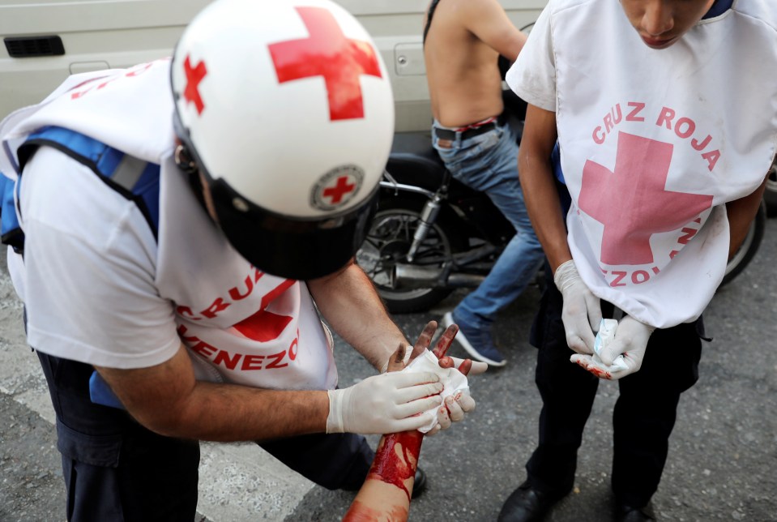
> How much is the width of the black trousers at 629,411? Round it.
About 0.5 meters.
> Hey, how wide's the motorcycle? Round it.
About 0.8 meters.
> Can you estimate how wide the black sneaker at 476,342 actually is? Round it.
About 0.1 meters.
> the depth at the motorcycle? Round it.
About 4.0 meters.
